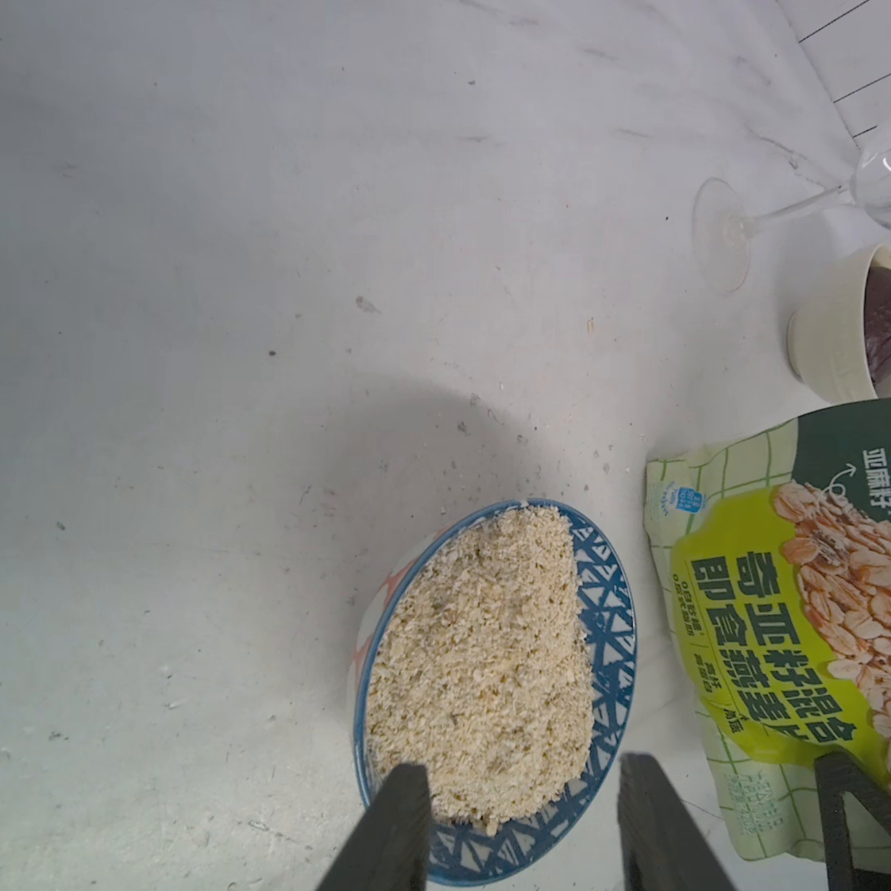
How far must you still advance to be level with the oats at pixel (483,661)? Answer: 64 mm
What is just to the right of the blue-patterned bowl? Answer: A green and white food bag with Chinese writing is just to the right of the bowl.
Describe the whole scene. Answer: A blue-patterned bowl of pale, crumbly flakes sits on a whitish, marbled surface between two dark gripper fingers. To its right are a green and white food bag, a cream cup with something dark purple in it, and a clear stemmed glass. The left side of the surface is mostly bare, with small specks and marks.
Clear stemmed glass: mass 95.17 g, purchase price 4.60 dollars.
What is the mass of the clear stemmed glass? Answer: 95.17 g
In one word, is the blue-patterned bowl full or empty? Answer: Full
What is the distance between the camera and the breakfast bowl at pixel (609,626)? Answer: 219 mm
